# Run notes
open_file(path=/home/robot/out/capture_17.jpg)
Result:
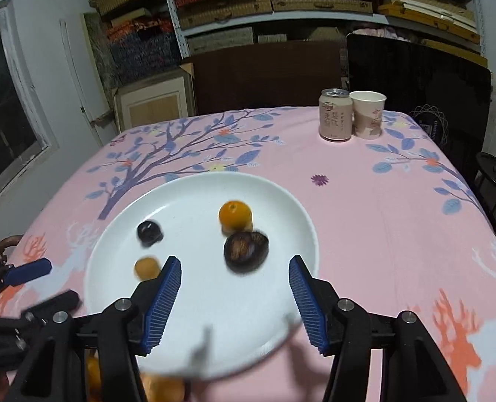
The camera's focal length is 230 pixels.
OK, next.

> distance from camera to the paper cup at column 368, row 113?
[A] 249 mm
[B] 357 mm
[B]
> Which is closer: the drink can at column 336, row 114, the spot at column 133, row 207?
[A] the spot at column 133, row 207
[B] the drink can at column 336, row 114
[A]
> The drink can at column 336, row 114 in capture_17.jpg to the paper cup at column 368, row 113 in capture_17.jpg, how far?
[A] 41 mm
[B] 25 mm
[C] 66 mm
[C]
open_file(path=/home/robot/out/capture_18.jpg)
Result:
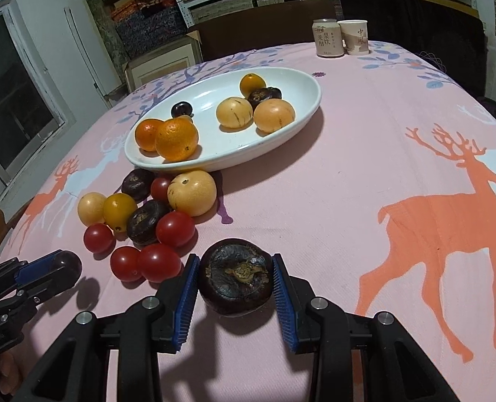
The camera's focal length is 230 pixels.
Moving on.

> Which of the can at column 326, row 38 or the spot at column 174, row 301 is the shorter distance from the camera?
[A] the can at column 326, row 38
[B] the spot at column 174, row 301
[B]
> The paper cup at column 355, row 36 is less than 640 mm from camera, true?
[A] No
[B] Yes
[B]
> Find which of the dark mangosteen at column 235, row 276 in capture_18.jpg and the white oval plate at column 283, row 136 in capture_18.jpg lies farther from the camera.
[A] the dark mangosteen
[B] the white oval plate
[B]
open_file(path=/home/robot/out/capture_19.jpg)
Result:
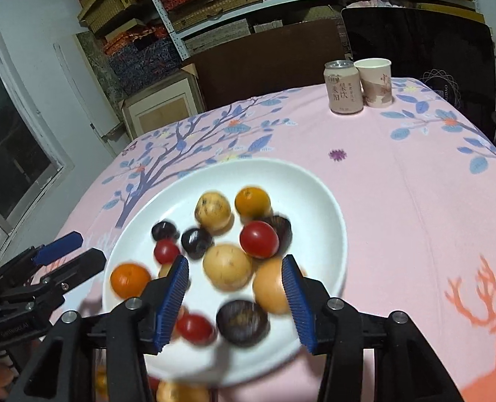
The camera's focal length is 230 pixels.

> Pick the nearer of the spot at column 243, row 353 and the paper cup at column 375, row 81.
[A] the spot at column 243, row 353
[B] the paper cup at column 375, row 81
[A]
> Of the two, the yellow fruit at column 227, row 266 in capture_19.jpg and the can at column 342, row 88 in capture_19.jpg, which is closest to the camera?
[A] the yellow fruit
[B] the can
[A]
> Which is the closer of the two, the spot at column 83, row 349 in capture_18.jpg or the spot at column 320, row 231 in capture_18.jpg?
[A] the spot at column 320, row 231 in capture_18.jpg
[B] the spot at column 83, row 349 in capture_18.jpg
[B]
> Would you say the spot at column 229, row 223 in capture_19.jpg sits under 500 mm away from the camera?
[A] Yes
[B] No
[A]
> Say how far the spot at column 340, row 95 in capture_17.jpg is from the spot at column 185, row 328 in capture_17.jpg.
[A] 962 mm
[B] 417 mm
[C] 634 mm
[B]
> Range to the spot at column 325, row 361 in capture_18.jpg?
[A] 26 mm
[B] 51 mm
[B]
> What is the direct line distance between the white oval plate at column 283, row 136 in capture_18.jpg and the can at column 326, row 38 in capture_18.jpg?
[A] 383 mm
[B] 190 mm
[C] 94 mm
[A]
